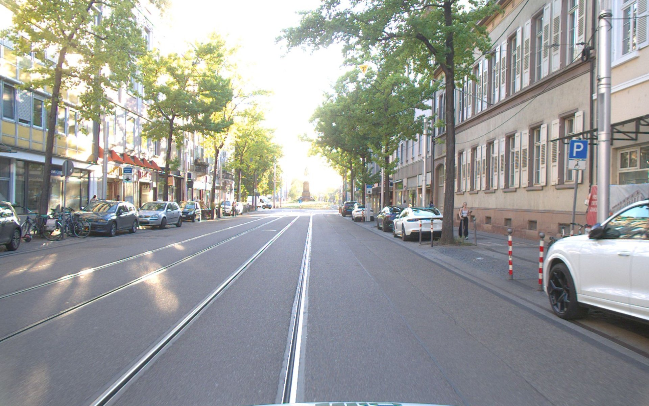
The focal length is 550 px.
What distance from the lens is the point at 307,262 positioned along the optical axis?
1408cm

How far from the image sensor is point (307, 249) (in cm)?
1775

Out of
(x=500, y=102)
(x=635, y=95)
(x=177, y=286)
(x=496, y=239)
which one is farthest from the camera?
(x=500, y=102)

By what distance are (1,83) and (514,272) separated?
2274cm

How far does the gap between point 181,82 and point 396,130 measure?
14.6 metres

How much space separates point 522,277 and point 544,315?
12.5ft

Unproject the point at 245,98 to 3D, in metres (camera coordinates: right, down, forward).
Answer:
(-8.45, -9.66, 54.49)

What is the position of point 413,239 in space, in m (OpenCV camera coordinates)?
(3.67, 1.65, 23.76)

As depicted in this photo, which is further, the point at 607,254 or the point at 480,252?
the point at 480,252

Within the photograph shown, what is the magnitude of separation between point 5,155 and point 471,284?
70.8 feet

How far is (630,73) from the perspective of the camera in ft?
52.7

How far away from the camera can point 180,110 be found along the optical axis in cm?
3384

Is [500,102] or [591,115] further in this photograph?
[500,102]

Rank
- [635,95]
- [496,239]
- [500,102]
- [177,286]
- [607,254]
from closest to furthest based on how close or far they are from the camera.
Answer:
1. [607,254]
2. [177,286]
3. [635,95]
4. [496,239]
5. [500,102]

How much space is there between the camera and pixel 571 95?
19737 mm

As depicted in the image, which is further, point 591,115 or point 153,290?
point 591,115

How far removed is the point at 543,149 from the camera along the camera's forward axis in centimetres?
2191

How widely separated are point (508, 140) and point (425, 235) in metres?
7.07

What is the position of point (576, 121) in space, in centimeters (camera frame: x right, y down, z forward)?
(873, -263, 1932)

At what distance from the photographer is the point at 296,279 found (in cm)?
1085

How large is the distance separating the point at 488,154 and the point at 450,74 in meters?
9.67

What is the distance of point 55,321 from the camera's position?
267 inches

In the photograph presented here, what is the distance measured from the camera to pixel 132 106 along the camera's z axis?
136ft
